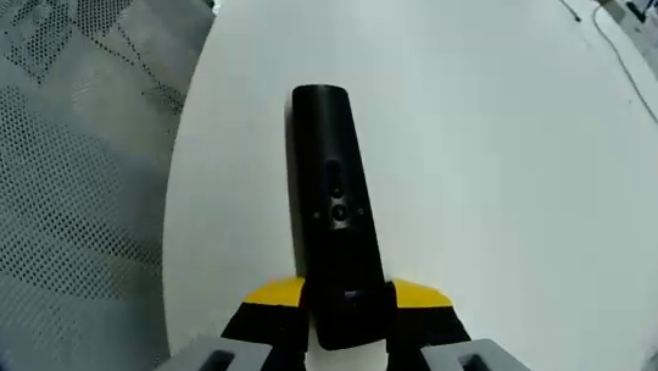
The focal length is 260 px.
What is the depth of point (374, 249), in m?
0.117
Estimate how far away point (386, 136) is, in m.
0.161
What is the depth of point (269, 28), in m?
0.209
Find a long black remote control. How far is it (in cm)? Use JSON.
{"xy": [346, 281], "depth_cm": 10.6}
